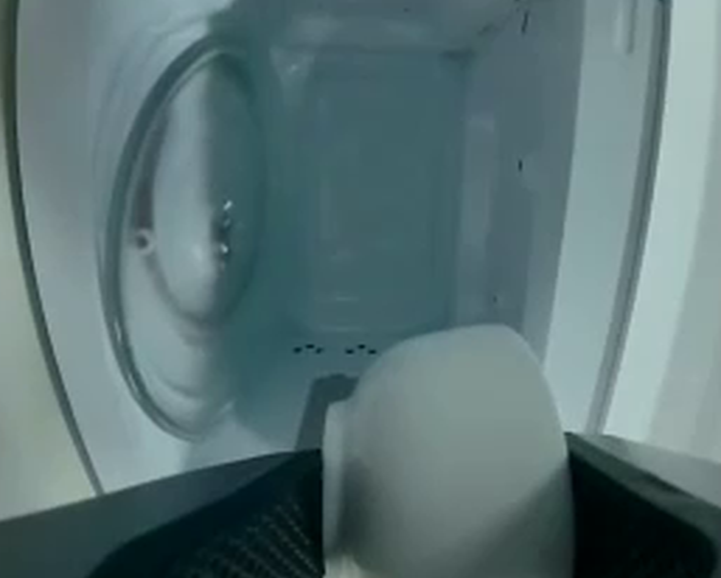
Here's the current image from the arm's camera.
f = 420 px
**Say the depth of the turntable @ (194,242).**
It's roughly 23.8 cm from the lens.

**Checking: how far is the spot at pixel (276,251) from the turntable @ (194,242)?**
15.5 cm or so.

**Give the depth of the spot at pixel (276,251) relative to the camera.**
Approximately 39.2 cm.

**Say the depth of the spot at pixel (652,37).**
Approximately 10.6 cm.

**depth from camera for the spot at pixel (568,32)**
Roughly 11.7 cm from the viewpoint.

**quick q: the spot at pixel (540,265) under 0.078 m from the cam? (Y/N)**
N.

